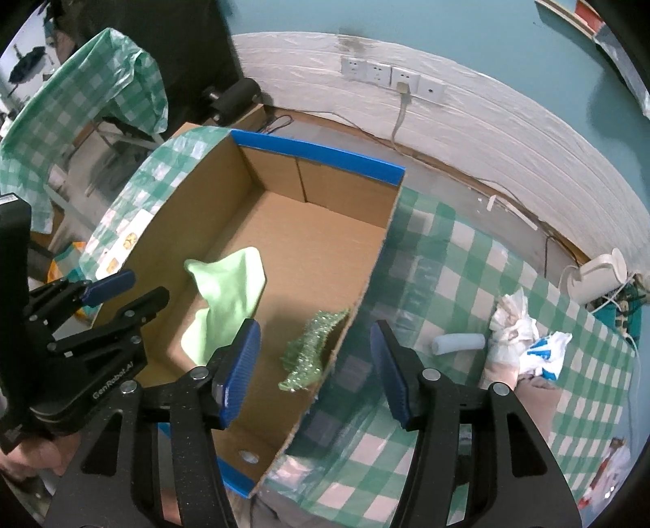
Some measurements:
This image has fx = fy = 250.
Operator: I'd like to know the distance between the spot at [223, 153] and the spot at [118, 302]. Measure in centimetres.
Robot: approx. 22.3 cm
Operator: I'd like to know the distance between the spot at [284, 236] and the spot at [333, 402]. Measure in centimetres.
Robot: approx. 21.5 cm
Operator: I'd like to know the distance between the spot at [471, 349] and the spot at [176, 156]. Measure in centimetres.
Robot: approx. 59.3 cm
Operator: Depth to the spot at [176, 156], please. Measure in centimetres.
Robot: approx. 42.4 cm
